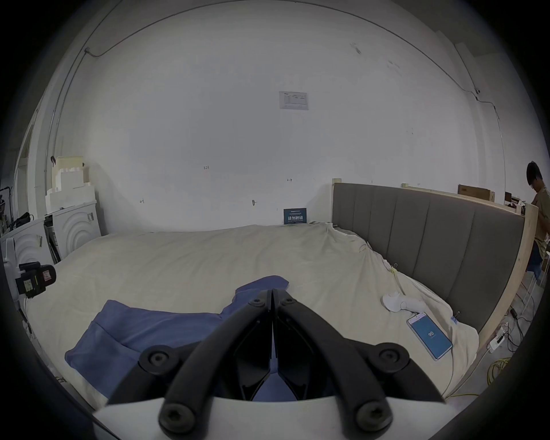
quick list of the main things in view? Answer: bed, headboard, blue cloth, phone-like device, wall paper, person, gripper
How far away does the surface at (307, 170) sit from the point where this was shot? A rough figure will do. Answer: around 1164 millimetres
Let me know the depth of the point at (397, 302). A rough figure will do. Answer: around 320 millimetres
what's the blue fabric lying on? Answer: It's lying on the cream sheet of the bed.
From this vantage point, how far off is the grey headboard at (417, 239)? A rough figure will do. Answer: around 392 millimetres
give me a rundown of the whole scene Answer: A gripper is reaching over a bed with a pale sheet and a crumpled blue cloth on it. A padded grey headboard runs along the right side, with a white device with a blue screen lying near it. Behind is a plain white wall with a sheet of paper on it, and a person is partly visible at the far right.
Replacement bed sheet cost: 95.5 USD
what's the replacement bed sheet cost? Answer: The replacement bed sheet costs 95.5 USD.
